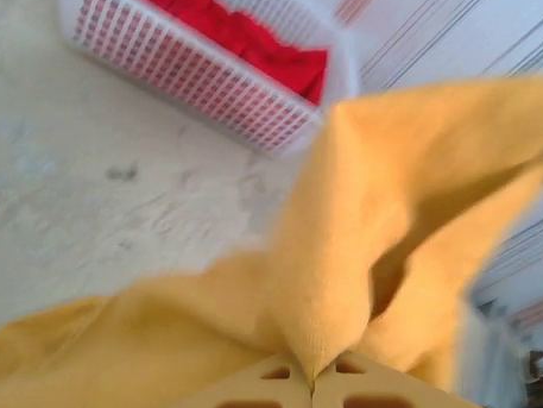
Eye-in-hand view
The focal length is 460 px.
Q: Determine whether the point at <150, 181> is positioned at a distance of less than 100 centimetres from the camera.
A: Yes
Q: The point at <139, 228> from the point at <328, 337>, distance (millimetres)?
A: 349 millimetres
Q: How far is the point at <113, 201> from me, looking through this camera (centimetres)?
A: 41.1 centimetres
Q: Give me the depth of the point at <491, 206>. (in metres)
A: 0.137 metres
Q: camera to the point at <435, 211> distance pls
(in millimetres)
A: 142 millimetres
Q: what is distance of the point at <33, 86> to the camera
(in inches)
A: 17.0 inches
